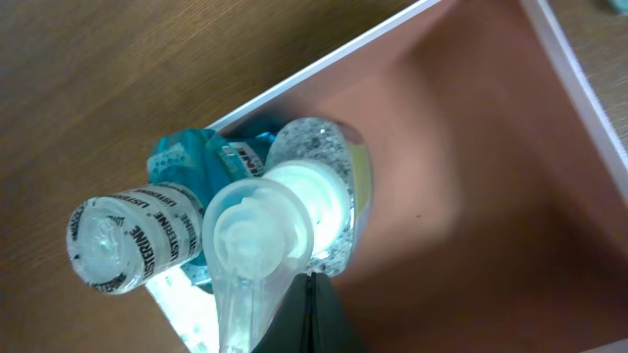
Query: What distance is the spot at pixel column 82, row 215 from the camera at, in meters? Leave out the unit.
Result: 0.095
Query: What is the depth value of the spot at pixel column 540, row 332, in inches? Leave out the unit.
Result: 7.2
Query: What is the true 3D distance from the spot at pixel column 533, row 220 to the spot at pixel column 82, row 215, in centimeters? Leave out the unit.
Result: 26.1
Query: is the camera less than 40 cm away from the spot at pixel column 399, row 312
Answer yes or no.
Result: yes
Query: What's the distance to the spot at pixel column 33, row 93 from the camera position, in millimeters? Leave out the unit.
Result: 320
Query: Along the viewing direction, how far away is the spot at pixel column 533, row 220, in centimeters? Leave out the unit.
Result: 22.5
